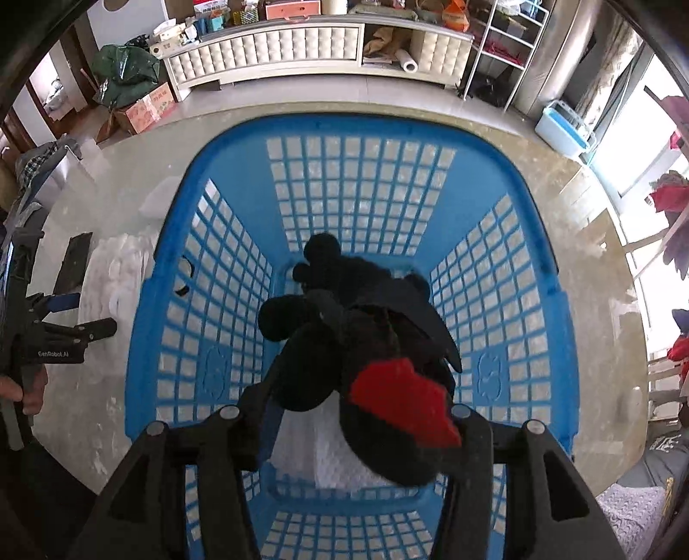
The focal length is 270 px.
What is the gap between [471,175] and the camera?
0.130 meters

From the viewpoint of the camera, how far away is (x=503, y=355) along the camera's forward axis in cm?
12.7

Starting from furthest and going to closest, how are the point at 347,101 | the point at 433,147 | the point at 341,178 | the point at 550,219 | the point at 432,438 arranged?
the point at 347,101
the point at 550,219
the point at 341,178
the point at 433,147
the point at 432,438

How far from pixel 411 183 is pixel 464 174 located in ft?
0.106

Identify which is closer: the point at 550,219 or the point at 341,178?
the point at 341,178

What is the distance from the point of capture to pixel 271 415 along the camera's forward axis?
0.078 m

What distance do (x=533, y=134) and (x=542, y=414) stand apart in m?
1.626

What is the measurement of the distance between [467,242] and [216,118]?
15.22 inches

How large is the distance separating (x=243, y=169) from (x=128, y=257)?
207 mm

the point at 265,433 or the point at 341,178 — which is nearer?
the point at 265,433

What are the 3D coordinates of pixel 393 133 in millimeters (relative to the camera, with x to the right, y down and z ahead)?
(24, -82, 117)

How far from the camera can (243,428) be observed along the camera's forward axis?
0.220ft

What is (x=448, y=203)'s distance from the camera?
0.495 ft

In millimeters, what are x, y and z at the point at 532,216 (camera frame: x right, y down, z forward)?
(95, -40, 106)

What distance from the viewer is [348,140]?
121 mm

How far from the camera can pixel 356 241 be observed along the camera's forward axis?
190 millimetres

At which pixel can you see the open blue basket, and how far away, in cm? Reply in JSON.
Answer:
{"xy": [534, 241], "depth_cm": 10.6}

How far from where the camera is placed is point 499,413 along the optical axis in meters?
0.120
